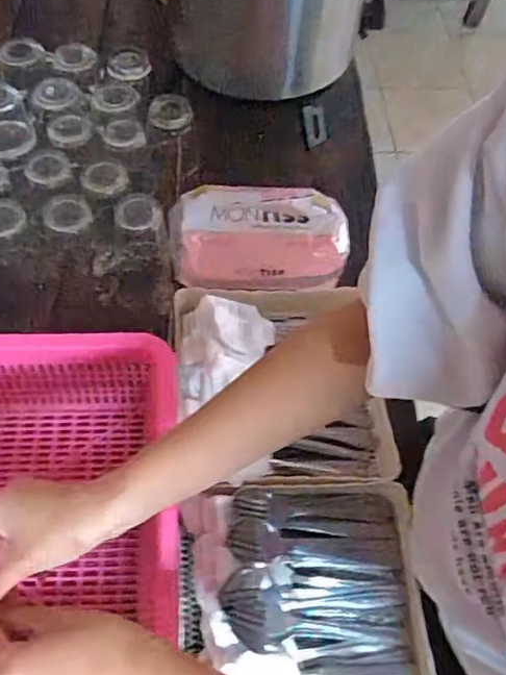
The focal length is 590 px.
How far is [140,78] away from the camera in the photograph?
0.78 meters

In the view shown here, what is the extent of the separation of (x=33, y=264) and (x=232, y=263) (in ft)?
0.79

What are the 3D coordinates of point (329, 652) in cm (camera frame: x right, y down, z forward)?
(6.1, 26.3, 50.4)

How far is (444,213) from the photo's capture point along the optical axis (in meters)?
0.31

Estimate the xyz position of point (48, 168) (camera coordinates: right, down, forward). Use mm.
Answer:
(-238, -195, 658)

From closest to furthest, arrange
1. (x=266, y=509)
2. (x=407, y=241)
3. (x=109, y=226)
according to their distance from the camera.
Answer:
1. (x=407, y=241)
2. (x=266, y=509)
3. (x=109, y=226)

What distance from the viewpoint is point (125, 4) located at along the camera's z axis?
3.973 feet

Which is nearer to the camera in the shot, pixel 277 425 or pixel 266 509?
pixel 277 425

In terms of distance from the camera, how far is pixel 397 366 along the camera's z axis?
0.34 metres

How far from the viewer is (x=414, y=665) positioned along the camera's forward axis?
0.52 m

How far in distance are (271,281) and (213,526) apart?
289mm

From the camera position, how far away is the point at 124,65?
0.77 m

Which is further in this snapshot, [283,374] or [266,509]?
[266,509]

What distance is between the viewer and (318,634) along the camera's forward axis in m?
0.51

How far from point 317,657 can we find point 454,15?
242.6cm

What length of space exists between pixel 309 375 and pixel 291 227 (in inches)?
11.96

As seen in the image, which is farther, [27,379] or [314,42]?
[314,42]

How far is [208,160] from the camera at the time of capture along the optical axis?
0.81 metres

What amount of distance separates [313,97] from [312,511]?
1.770 feet

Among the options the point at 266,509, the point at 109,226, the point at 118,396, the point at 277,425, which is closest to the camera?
the point at 277,425

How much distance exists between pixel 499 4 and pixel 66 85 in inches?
88.55

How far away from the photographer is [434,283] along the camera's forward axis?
1.063ft

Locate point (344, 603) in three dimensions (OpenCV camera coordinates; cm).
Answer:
(7.6, 23.2, 52.8)
